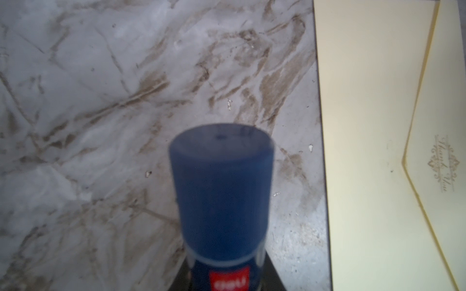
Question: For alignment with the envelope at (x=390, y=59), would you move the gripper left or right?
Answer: Right.

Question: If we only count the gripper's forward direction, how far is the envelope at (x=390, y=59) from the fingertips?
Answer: Around 6.6 cm.

